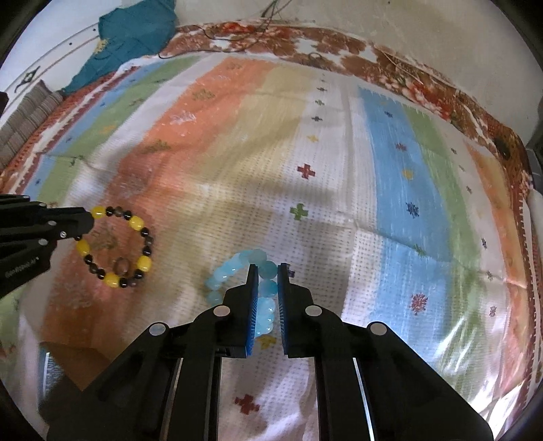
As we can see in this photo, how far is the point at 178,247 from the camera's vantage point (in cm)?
17.5

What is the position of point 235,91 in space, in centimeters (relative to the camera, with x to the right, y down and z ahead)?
(-6.1, -22.3, 30.4)

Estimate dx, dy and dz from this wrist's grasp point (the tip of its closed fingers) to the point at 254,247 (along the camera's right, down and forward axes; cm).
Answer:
(-1.6, -1.5, 4.9)

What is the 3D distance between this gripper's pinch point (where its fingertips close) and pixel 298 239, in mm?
61

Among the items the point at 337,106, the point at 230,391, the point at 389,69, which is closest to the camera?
the point at 230,391

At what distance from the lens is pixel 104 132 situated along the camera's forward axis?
9.59 inches

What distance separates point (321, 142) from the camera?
0.25 meters

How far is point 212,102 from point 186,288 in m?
0.28

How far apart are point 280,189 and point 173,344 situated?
17.0 cm

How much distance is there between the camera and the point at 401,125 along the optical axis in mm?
315

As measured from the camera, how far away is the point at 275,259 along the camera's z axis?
6.85 inches

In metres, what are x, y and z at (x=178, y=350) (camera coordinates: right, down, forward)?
(-0.035, 0.048, 0.061)

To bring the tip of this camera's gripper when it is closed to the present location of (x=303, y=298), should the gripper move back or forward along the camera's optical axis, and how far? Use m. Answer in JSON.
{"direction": "back", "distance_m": 0.039}

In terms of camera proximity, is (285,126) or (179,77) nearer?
(285,126)

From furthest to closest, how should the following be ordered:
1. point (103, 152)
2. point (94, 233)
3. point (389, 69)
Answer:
point (389, 69) → point (103, 152) → point (94, 233)

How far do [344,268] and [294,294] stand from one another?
3.52 inches

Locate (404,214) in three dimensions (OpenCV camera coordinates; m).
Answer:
(0.156, -0.008, 0.209)

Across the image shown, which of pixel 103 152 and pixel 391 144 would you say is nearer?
pixel 103 152

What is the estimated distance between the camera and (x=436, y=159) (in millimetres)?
282

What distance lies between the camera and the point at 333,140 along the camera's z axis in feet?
0.83

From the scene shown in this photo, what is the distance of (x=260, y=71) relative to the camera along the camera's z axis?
355 millimetres

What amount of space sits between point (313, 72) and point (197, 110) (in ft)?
0.97

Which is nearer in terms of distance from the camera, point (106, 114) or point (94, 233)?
point (94, 233)

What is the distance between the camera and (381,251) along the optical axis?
0.569 ft

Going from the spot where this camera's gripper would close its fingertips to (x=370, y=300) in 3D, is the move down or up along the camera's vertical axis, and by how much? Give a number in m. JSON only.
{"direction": "down", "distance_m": 0.031}

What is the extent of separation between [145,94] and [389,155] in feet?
1.48

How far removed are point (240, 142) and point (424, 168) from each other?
28.1 centimetres
